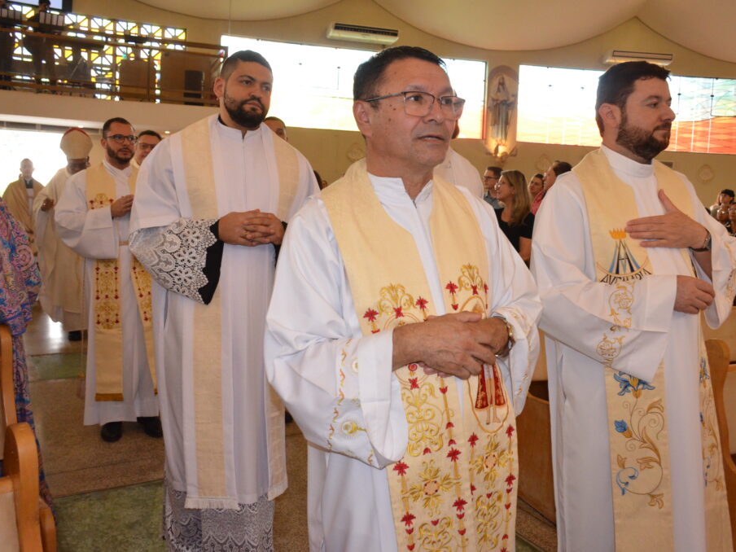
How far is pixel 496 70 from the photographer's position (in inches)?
618

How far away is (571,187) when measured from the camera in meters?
2.62

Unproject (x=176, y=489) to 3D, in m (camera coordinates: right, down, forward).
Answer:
(-0.78, 0.87, 2.70)

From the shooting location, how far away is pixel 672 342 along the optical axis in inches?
96.8

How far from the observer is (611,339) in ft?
7.79

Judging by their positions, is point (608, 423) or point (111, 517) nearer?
point (608, 423)

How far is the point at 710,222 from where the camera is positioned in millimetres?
2746

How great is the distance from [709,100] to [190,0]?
13.1 meters

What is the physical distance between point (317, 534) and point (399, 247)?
2.80ft

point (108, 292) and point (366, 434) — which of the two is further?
point (108, 292)

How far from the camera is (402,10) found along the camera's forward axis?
49.5 ft

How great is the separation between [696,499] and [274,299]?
69.7 inches

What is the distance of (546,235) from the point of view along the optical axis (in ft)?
8.38

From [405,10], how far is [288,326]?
14784mm

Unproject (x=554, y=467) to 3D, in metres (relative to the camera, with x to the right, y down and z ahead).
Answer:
(0.75, 0.77, 2.63)

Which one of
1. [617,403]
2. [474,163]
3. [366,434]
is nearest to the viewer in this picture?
[366,434]

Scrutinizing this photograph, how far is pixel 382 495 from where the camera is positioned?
173 cm

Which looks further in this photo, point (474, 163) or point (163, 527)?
point (474, 163)

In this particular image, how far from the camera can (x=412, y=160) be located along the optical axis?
1.79m

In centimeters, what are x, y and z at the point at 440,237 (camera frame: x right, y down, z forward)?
(20, -11, 186)

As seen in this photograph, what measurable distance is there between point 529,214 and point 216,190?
3.68m

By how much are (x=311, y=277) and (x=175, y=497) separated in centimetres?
147

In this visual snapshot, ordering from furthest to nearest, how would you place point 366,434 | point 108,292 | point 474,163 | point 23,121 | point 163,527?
point 474,163 → point 23,121 → point 108,292 → point 163,527 → point 366,434
